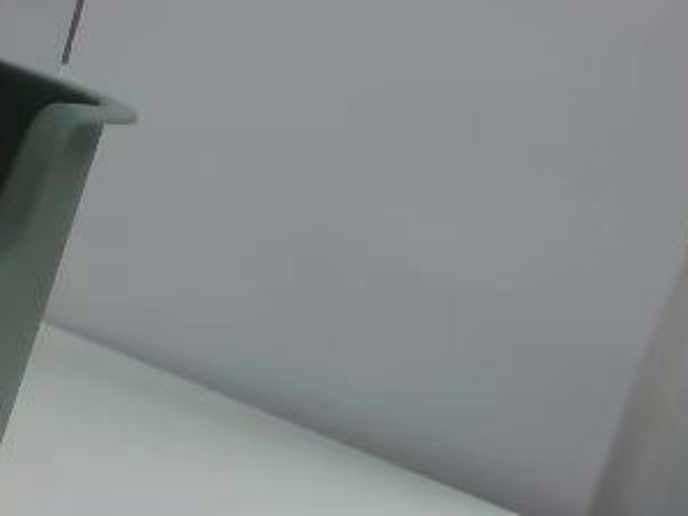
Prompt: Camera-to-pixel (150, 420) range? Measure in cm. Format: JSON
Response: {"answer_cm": 77.0}

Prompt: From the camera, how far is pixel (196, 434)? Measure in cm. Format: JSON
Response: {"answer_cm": 77.5}

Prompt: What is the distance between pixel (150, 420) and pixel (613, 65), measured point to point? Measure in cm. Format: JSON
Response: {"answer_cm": 33.8}

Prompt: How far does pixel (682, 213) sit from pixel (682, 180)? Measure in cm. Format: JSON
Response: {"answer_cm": 1.9}

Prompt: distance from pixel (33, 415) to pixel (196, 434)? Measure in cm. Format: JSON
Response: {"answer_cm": 10.2}

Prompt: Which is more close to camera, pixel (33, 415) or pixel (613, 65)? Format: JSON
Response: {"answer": "pixel (33, 415)"}

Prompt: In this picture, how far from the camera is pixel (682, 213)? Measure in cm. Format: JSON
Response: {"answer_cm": 85.0}

